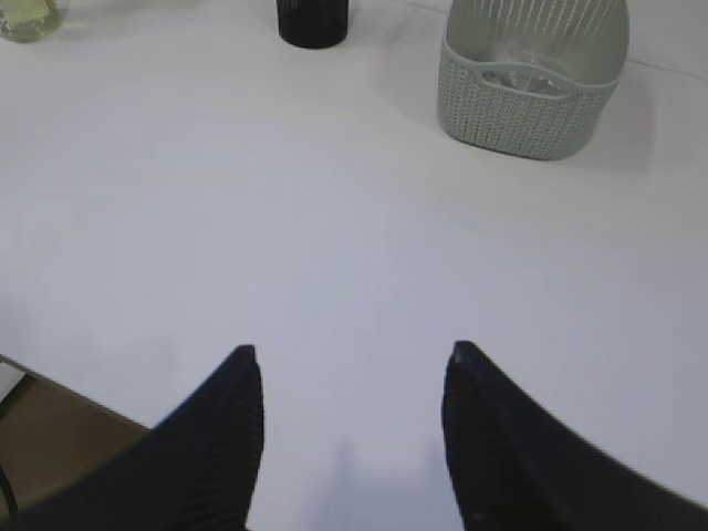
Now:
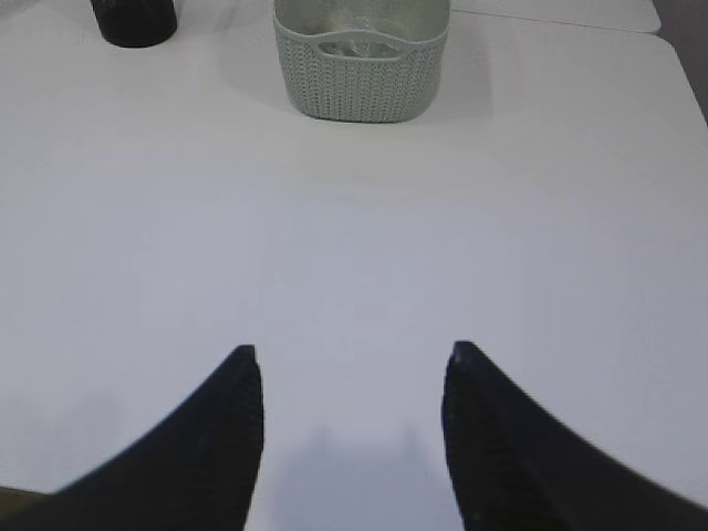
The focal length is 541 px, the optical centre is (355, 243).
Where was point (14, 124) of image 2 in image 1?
[191, 99]
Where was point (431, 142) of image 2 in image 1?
[576, 187]
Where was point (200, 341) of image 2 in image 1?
[310, 330]
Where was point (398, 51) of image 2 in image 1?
[560, 90]
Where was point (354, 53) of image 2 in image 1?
[512, 85]
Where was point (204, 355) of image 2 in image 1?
[310, 344]
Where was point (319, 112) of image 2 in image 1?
[465, 136]
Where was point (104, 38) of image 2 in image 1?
[280, 35]
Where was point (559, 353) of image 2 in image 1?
[675, 439]
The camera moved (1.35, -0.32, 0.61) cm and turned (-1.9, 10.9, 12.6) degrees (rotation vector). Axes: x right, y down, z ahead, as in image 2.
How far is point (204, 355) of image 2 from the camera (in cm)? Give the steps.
Same point in image 1: (310, 344)
Lens distortion: small
Without the rotation = (310, 344) rotated by (1.9, -10.9, -12.6) degrees = (227, 347)
Shift in x = 227 - 204 = 23 px
Pixels from centre = 227 - 355 = -128 px
Depth = (focal length * move right - pixels from centre * move ahead) / shift = (541 * 1.35 - (-128) * 0.61) / 23 = (730.35 - (-78.08)) / 23 = 808.43 / 23 = 35.1 cm
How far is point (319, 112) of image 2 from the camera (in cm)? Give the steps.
Same point in image 1: (465, 136)
Lens distortion: small
Without the rotation = (465, 136) rotated by (1.9, -10.9, -12.6) degrees = (334, 109)
Shift in x = 334 - 319 = 15 px
Pixels from centre = 334 - 355 = -21 px
Depth = (focal length * move right - pixels from centre * move ahead) / shift = (541 * 1.35 - (-21) * 0.61) / 15 = (730.35 - (-12.81)) / 15 = 743.16 / 15 = 49.5 cm
